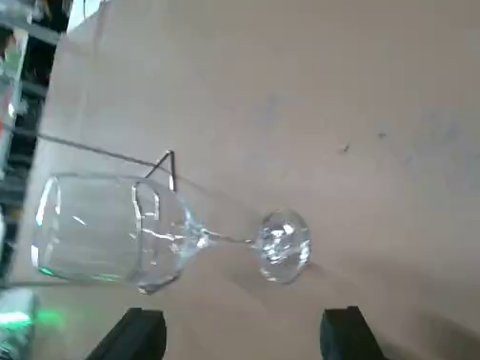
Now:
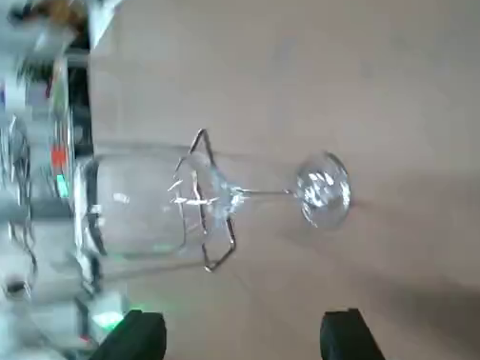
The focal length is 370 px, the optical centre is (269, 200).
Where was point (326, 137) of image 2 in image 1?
[295, 197]
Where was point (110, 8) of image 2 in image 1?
[97, 1]
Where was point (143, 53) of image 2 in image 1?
[123, 58]
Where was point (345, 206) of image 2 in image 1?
[300, 265]
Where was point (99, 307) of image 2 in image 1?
[3, 304]
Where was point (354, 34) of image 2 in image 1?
[341, 115]
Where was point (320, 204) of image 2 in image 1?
[277, 258]
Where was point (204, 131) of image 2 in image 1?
[172, 154]
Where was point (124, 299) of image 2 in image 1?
[34, 300]
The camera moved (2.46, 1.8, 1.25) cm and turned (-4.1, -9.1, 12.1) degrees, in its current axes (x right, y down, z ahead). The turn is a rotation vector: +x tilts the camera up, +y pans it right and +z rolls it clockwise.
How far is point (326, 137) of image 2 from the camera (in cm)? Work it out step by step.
In image 1: (295, 197)
Lens distortion: small
With the camera's turn undone = (295, 197) rotated by (4.1, 9.1, -12.1) degrees = (351, 158)
Disparity in x = 351 - 326 = 25 px
Pixels from centre = 351 - 269 = 82 px
Depth = (focal length * move right - pixels from centre * move ahead) / disparity = (370 * 2.46 - 82 * 1.25) / 25 = (910.2 - 102.5) / 25 = 807.7 / 25 = 32.3 cm
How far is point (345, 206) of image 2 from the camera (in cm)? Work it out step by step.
In image 1: (300, 265)
Lens distortion: small
With the camera's turn undone = (300, 265) rotated by (4.1, 9.1, -12.1) degrees = (370, 225)
Disparity in x = 370 - 345 = 25 px
Pixels from centre = 370 - 269 = 101 px
Depth = (focal length * move right - pixels from centre * move ahead) / disparity = (370 * 2.46 - 101 * 1.25) / 25 = (910.2 - 126.25) / 25 = 783.95 / 25 = 31.4 cm
